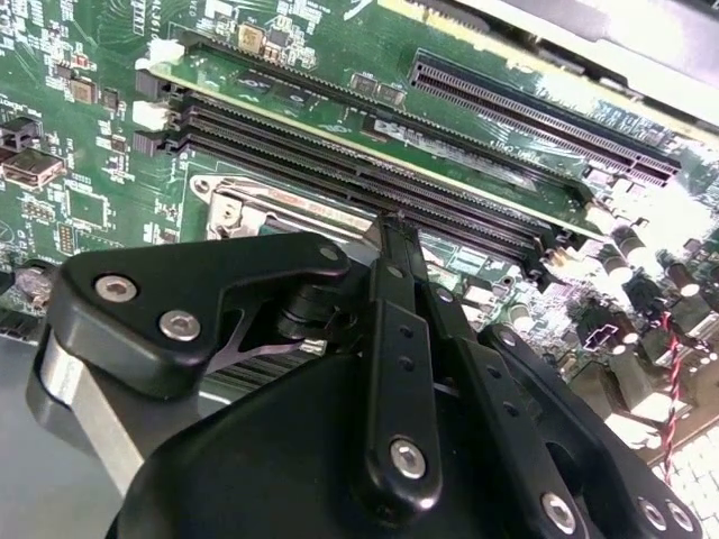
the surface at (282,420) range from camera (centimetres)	7.0
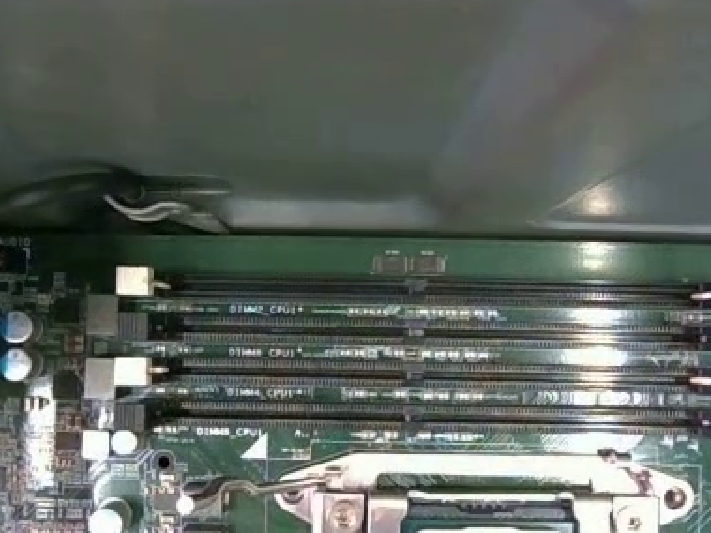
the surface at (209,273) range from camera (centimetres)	18.2
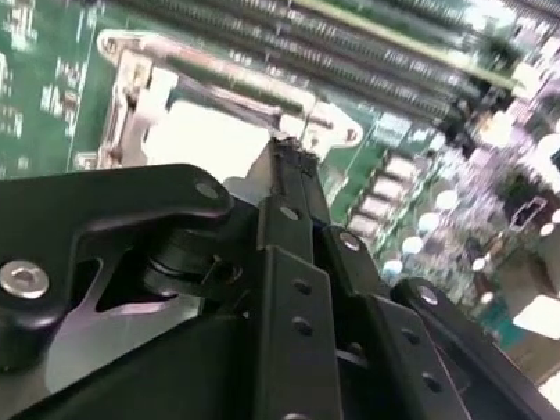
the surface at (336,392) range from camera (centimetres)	7.5
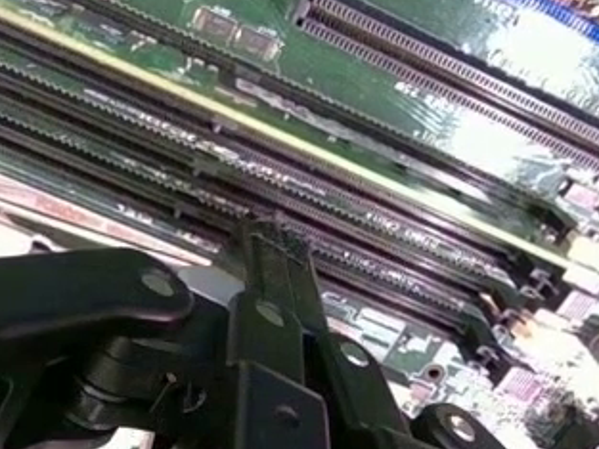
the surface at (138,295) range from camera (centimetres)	10.7
